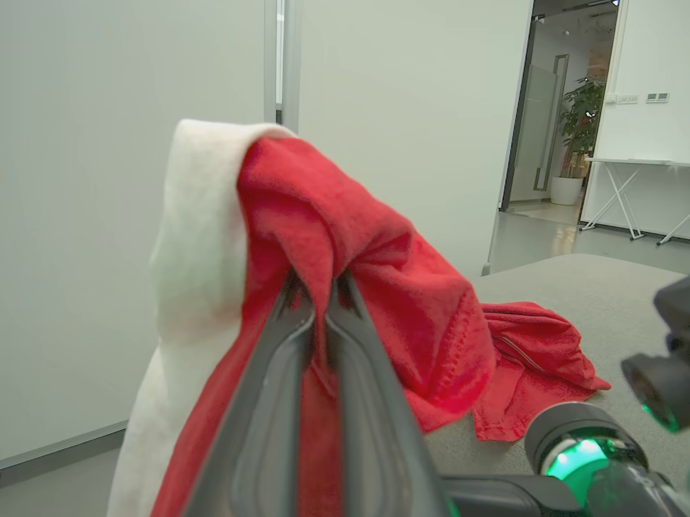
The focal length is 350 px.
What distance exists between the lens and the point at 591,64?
14.180ft

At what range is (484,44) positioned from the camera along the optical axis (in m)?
1.141

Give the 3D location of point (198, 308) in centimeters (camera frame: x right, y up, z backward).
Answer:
(-4.0, -1.4, -9.4)

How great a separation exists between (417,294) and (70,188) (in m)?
0.674

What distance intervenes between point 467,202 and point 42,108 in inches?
48.16

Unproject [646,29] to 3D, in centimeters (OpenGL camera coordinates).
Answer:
(266.6, 202.7, -313.7)

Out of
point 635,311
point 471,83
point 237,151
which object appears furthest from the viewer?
point 471,83

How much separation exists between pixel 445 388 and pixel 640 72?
443.2cm

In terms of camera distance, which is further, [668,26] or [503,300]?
[668,26]

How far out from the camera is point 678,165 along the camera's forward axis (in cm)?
310.4

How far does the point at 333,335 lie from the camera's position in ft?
0.258

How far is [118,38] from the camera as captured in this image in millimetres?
536

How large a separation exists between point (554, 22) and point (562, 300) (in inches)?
188.29

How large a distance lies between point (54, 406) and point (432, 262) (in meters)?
0.817

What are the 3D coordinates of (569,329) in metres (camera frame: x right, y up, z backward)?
(0.286, -0.091, -0.476)

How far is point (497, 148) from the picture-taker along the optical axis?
133.3 cm

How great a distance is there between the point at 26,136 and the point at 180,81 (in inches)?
10.80

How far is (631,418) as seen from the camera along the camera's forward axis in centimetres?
44.7

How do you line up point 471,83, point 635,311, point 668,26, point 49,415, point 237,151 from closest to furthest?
point 237,151, point 49,415, point 635,311, point 471,83, point 668,26

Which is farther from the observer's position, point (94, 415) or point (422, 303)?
point (94, 415)

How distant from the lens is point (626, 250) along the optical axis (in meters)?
3.081

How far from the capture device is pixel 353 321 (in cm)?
8.0

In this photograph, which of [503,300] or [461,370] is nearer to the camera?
[461,370]
